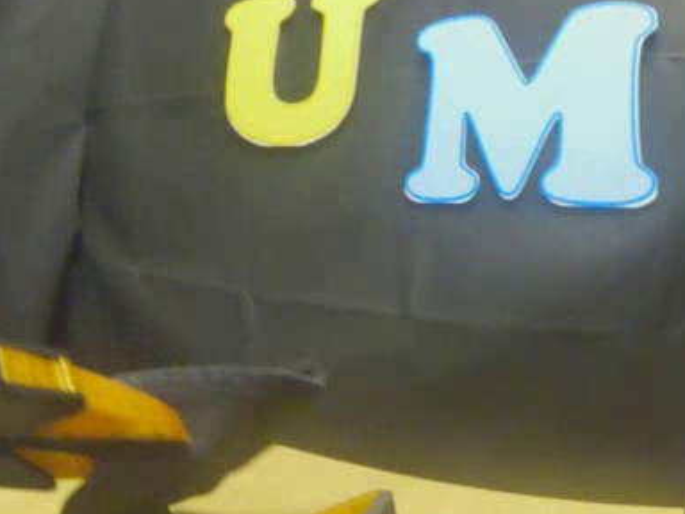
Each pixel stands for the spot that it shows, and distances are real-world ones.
**Calculate the distance from the spot at (339,372) to the spot at (341,174). Tell me briefly.**
About 13.6 in.

**Calculate the distance from the spot at (330,41) to the spot at (100,309). Tell me briefly.**
About 32.9 in.

**Calculate the distance from the spot at (637,409) to the spot at (143,116). Tell me briefly.**
About 44.7 in.

**depth of the spot at (100,309) relative to the spot at (338,266), how much more
Tell me briefly.**
Roughly 14.9 in farther from the camera.

**Taking the spot at (637,409) as the reference, how far behind it is the spot at (330,41) in depth? Tell me briefly.**
11.2 in.

